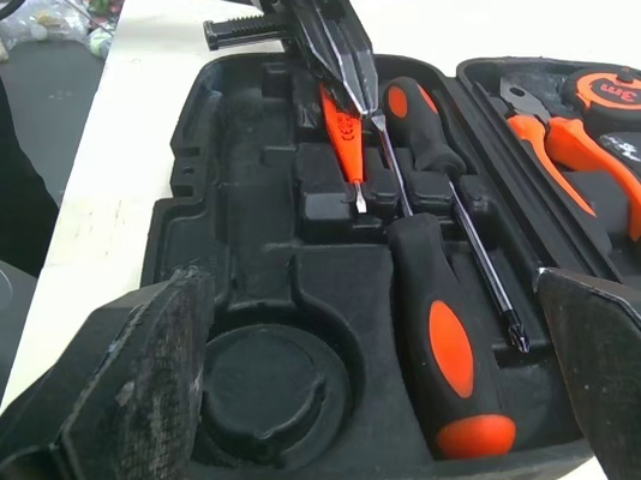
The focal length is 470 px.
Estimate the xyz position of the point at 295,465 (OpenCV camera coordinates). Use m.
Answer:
(-0.007, 0.060, 0.126)

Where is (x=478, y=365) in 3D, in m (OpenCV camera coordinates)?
(0.047, 0.038, 0.140)

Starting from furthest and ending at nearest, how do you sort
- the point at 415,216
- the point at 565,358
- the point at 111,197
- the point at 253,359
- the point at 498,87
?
1. the point at 498,87
2. the point at 111,197
3. the point at 415,216
4. the point at 253,359
5. the point at 565,358

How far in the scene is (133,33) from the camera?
381 millimetres

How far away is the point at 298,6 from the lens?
0.240 metres

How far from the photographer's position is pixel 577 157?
0.237 metres

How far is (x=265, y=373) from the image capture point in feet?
0.471

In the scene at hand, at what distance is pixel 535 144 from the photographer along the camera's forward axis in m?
0.233

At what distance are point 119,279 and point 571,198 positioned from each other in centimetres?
19.3

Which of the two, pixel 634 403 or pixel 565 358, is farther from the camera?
pixel 565 358

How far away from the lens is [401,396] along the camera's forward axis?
13.6 cm

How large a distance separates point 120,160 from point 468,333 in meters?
0.197

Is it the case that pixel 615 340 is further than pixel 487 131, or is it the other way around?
pixel 487 131

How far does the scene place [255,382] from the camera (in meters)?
0.142

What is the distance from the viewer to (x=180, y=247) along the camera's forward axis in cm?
17.1

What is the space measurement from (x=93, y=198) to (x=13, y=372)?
0.093m

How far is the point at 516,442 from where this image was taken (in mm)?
135

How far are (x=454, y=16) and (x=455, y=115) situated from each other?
266 millimetres

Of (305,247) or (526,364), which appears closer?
(526,364)

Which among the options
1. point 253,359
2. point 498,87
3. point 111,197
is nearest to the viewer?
point 253,359

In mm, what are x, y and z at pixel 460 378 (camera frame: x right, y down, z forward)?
(41, 41, 136)

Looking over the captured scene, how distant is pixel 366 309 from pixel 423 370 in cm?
2.8

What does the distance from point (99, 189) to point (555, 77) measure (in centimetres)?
28.0
